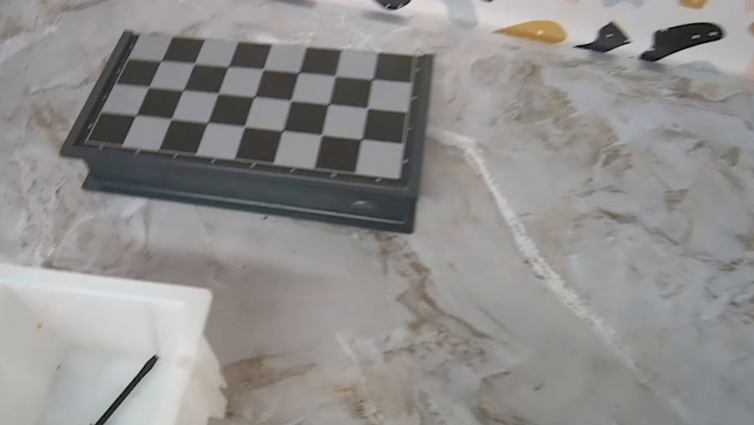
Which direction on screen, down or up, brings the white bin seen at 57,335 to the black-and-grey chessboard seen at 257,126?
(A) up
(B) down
A
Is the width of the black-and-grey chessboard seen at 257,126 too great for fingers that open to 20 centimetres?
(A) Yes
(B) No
B
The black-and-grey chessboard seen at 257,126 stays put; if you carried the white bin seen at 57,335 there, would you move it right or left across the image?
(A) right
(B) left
A
